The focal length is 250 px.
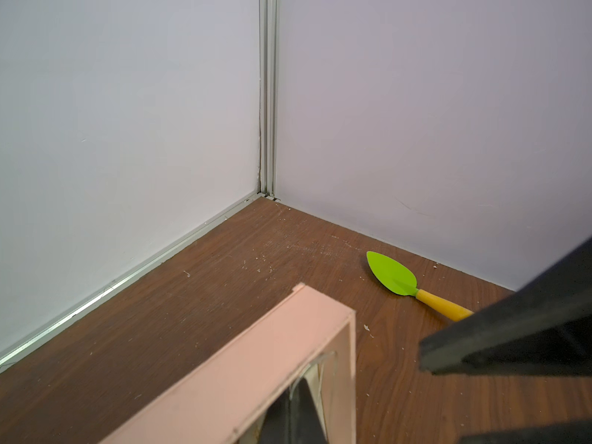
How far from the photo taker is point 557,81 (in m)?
0.376

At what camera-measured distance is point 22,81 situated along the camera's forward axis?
0.884ft

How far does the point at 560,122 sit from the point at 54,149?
2.292ft

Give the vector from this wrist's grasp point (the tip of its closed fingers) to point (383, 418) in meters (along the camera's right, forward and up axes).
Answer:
(0.103, 0.181, -0.152)

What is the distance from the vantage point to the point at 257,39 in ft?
1.693

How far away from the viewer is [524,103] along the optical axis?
0.399 m

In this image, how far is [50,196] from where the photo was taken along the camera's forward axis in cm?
31.6

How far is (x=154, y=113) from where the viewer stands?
15.47 inches

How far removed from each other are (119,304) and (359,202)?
19.49 inches

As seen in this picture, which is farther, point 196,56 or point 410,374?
point 196,56

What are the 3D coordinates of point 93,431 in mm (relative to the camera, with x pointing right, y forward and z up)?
(-216, 240, -207)

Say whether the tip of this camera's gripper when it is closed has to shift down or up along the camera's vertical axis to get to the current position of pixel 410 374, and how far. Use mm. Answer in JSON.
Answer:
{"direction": "down", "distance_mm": 128}

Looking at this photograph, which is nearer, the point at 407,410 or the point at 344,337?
the point at 344,337

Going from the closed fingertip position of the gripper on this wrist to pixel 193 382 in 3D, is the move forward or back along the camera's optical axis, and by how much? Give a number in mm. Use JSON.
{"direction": "back", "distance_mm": 24}

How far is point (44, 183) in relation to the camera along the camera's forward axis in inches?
12.09

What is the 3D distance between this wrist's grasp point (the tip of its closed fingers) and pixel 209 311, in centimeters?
30.7

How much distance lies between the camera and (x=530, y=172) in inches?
16.82

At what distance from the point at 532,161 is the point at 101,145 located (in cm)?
65.9

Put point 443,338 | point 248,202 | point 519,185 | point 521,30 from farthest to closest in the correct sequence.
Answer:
point 248,202 → point 519,185 → point 521,30 → point 443,338

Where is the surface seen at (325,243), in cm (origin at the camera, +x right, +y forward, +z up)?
(5.8, 50.8, -4.3)

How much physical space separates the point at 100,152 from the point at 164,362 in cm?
28.6

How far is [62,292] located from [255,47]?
1.743 ft

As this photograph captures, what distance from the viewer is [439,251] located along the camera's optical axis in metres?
0.544

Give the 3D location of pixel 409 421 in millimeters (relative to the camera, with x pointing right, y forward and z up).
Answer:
(128, 273, -211)

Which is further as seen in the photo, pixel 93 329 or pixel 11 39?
pixel 93 329

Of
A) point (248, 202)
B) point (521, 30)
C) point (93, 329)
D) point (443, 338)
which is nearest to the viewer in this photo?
point (443, 338)

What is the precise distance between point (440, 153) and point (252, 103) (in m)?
0.391
